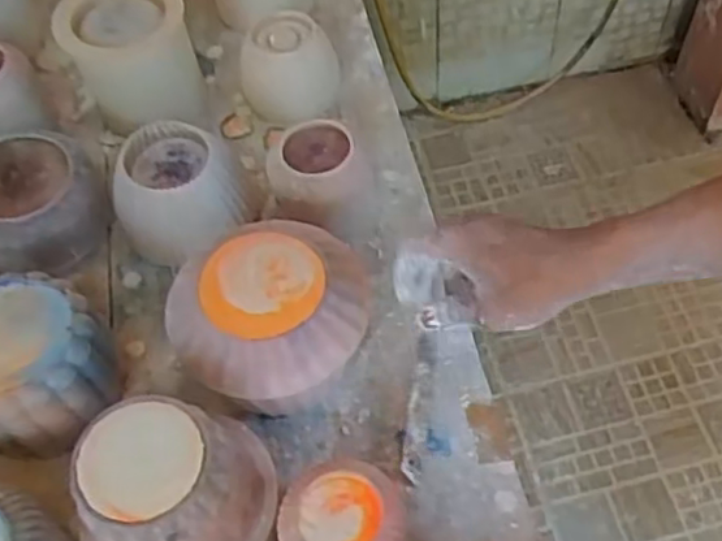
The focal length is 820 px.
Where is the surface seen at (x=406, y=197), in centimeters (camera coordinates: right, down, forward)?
(3.8, -6.1, 68.0)

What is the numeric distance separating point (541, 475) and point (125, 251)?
2.782ft

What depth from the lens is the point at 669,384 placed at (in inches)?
53.39

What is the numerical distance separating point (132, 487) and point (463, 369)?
0.252 meters

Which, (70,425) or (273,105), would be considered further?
(273,105)

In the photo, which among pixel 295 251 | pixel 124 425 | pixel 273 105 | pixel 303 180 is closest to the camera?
pixel 124 425

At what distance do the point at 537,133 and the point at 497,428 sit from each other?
2.157 ft

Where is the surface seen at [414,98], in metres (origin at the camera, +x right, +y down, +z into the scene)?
(0.107, -0.343, 1.629)

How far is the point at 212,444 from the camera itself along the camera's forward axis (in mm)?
468

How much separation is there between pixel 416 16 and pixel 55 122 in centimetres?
93.5

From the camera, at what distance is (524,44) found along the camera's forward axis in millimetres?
1626

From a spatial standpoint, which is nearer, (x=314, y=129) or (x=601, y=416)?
(x=314, y=129)

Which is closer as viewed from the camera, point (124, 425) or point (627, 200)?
point (124, 425)

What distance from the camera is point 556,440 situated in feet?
4.315

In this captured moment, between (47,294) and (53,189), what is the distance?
0.113m

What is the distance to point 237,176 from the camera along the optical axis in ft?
2.106

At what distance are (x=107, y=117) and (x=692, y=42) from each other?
1.280 meters

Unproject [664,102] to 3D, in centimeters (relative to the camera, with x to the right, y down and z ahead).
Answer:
(64.4, -35.9, 169.9)

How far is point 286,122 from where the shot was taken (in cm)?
72.4

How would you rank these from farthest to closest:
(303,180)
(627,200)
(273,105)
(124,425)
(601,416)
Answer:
(627,200) → (601,416) → (273,105) → (303,180) → (124,425)

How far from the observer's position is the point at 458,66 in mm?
1631

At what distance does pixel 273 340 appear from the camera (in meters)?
0.501

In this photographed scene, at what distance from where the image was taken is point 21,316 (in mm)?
541
